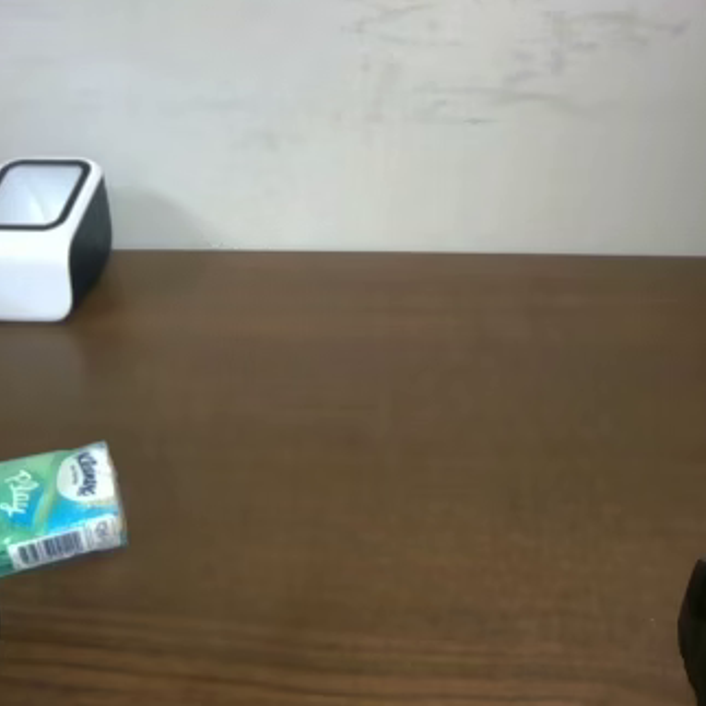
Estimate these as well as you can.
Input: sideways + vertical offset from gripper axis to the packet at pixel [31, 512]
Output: Go 0.135 m left and 0.131 m down.
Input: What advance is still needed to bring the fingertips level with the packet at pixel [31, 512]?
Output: Approx. 0.178 m.
